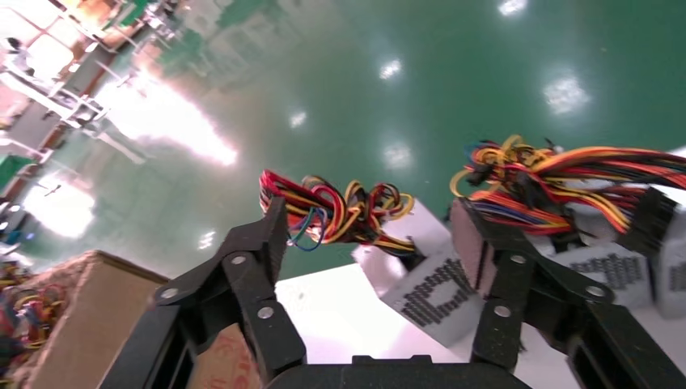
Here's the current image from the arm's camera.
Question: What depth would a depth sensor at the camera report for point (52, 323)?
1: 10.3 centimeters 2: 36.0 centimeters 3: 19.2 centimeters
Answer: 2

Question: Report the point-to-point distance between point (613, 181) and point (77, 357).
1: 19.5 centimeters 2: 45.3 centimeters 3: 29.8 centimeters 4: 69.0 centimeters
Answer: 2

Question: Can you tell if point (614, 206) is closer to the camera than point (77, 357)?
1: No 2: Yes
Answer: 2

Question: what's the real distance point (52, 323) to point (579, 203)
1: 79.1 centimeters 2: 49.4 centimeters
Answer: 2

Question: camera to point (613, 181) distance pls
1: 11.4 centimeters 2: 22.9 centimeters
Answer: 2

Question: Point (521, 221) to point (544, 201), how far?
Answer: 2.1 centimeters

